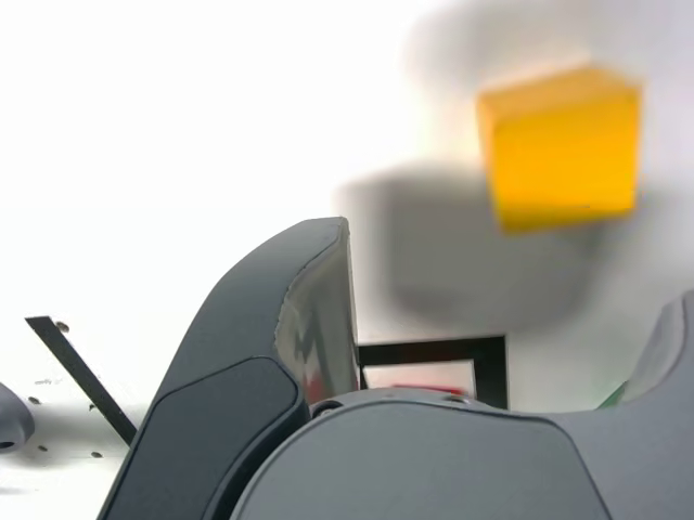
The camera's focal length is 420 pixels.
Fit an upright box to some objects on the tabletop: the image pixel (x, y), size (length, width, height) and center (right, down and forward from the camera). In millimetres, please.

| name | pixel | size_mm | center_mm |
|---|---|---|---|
| yellow cube | [560, 150] | [41, 37, 44] | [66, -39, 143] |

